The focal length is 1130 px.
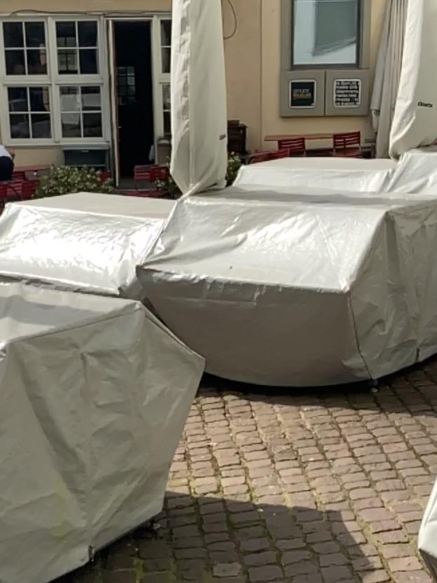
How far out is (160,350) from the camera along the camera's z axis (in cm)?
383

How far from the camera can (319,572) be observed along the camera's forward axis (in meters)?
3.48

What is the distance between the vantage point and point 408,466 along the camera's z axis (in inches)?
172

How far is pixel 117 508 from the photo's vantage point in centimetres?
371

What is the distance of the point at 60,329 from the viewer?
344cm
